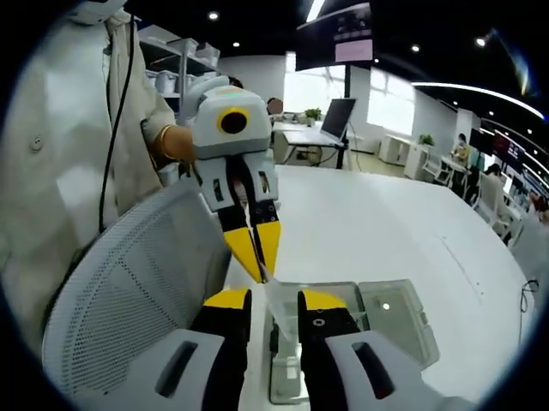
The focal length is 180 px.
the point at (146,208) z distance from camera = 20.0 centimetres
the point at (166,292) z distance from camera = 19.2 centimetres
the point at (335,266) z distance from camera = 30.8 centimetres
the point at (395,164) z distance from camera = 372.0 centimetres
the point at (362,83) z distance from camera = 342.0 centimetres
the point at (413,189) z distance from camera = 65.6 centimetres
